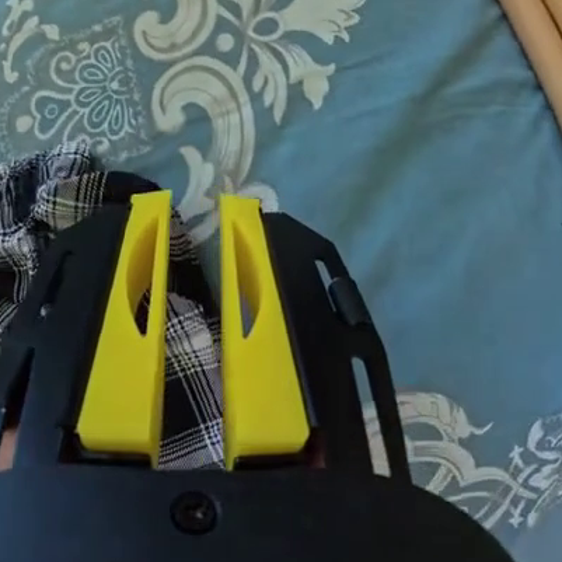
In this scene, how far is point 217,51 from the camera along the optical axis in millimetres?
216

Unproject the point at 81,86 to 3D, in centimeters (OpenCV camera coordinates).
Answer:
(-12.8, -12.7, 21.5)

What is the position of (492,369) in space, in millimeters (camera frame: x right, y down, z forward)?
(139, 60, 244)

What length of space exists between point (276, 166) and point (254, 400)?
177 mm

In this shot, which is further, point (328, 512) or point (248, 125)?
point (248, 125)

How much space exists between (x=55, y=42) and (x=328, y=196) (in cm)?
21.6

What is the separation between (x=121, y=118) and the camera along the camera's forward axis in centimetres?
21.9

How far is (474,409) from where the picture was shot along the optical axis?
246 millimetres

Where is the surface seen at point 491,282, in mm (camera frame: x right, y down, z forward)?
(133, 5, 238)

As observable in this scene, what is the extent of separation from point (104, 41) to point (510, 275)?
30.7 centimetres

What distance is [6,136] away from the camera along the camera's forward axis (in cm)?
21.5

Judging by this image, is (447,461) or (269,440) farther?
(447,461)

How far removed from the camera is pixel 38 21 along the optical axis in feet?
0.674

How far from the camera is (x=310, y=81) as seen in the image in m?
0.220

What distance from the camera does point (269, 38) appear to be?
0.216 m

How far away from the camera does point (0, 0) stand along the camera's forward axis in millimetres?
200

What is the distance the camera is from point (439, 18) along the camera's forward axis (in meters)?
0.218

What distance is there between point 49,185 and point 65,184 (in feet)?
0.034

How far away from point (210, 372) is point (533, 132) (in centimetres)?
25.8

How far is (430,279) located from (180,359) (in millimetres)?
157
